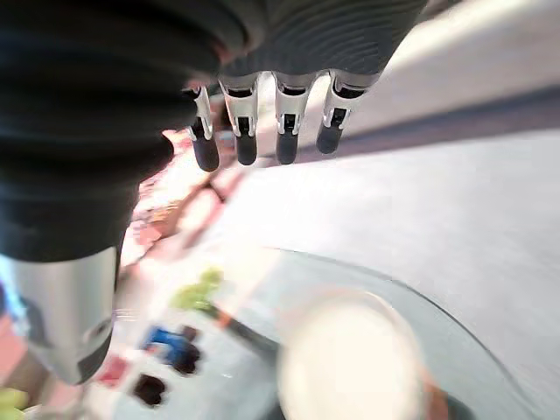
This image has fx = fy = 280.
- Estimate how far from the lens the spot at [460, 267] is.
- 0.711 m.
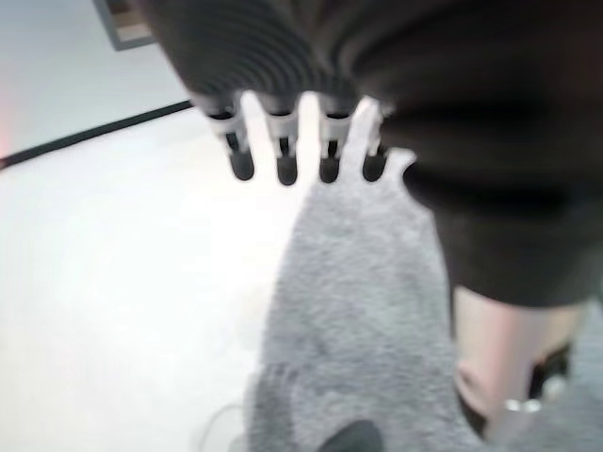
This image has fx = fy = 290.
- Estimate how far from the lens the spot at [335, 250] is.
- 0.702 m.
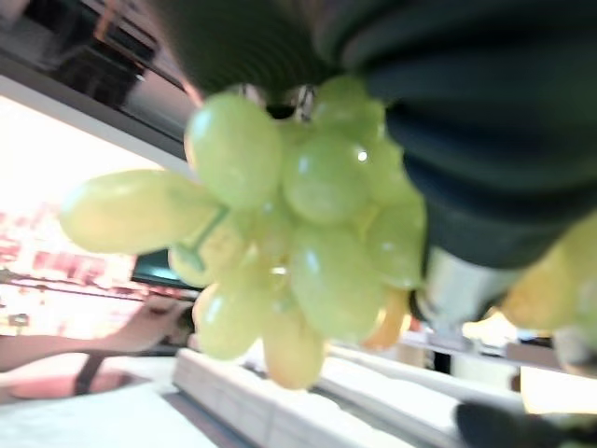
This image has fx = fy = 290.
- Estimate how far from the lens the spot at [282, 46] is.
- 0.055 m.
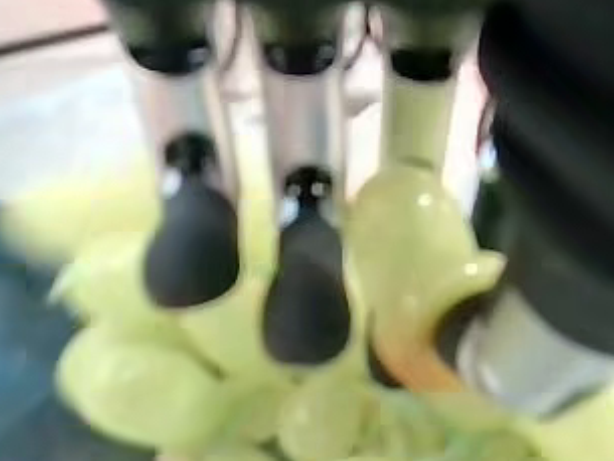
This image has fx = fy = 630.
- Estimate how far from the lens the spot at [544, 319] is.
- 0.075 m.
